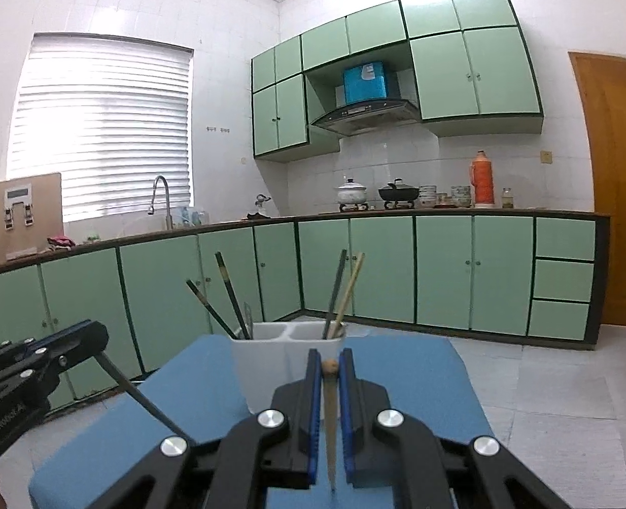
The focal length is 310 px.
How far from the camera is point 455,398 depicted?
38.6 cm

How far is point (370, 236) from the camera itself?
1998 mm

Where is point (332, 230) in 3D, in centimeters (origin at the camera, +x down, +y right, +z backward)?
(-17.1, 13.2, -217.4)

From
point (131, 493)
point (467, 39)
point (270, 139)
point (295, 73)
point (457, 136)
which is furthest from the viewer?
point (270, 139)

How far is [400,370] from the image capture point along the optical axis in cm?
49.5

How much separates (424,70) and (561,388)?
1953mm

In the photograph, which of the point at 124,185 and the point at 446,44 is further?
the point at 124,185

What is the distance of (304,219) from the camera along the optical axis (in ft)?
7.57

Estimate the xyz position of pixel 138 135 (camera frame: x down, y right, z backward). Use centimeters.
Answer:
(-86.3, -123.6, -185.0)

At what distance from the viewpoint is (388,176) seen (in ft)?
7.86

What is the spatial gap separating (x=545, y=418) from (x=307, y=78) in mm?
2696

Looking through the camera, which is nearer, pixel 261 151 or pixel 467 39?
pixel 467 39

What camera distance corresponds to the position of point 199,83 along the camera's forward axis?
2195 mm

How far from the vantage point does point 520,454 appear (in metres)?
0.69

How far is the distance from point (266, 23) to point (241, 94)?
3.471 feet

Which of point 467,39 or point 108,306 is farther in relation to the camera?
point 467,39

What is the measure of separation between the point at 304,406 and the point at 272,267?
83.56 inches

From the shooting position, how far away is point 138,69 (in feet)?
5.74

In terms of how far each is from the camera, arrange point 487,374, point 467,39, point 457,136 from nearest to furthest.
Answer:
point 487,374
point 467,39
point 457,136

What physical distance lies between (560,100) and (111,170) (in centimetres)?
309.8

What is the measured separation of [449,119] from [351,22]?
3.681 ft

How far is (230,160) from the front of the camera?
8.223 feet

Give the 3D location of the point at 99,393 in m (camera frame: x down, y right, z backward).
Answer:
(0.665, -1.101, -1.192)
